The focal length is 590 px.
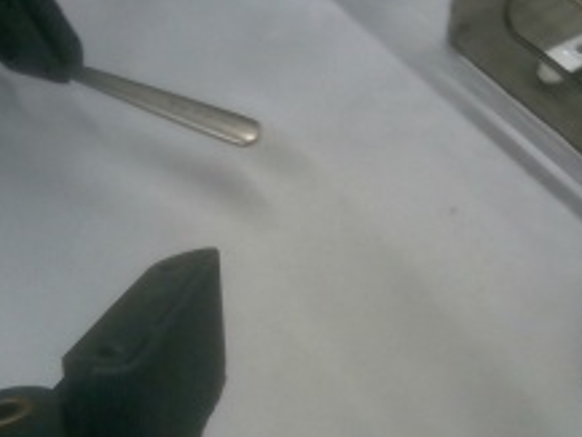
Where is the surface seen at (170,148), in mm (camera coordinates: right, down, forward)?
(-51, -29, 258)

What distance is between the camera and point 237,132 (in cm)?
25.6

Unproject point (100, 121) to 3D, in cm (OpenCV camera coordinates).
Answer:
(-8.3, -4.2, 27.0)

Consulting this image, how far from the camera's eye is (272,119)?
0.261m

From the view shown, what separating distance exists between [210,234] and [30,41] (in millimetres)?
96

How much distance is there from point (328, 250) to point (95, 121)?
12.3cm

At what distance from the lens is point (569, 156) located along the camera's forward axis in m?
0.234

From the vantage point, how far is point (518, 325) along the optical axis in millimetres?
200

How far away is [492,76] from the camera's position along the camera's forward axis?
10.00 inches

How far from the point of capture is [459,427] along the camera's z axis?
0.607ft

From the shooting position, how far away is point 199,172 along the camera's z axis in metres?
0.250

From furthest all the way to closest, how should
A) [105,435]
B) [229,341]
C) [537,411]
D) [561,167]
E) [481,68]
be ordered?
[481,68], [561,167], [229,341], [537,411], [105,435]

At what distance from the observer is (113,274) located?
230 mm

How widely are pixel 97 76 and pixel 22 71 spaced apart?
0.107 ft

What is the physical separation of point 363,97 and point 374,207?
5.8 centimetres

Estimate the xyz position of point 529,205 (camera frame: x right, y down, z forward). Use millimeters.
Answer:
(95, -5, 224)

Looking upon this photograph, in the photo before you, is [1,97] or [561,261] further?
[1,97]

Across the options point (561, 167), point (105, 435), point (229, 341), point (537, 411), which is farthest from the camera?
point (561, 167)

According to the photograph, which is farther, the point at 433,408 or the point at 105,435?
the point at 433,408

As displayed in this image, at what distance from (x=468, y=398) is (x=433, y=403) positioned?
12 mm

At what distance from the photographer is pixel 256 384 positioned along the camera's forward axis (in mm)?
201

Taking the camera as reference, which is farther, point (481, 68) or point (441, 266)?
point (481, 68)

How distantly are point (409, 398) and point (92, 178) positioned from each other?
0.516ft
